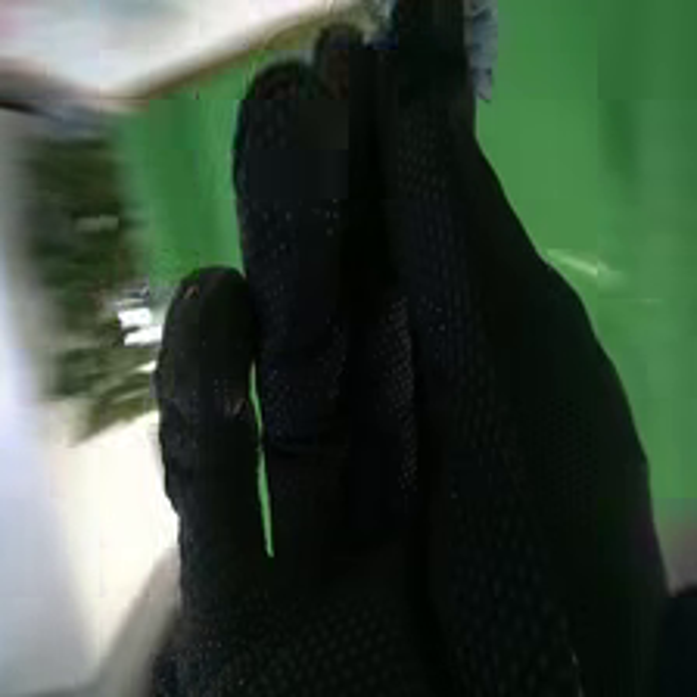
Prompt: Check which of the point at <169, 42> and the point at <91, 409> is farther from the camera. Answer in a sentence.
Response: The more distant is the point at <91, 409>.

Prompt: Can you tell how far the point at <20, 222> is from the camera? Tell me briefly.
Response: Depth: 2.38 m.

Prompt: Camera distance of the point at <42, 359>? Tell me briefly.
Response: Roughly 2.40 m from the viewpoint.

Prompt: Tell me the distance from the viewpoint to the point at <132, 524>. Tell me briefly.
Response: Around 2.80 m.

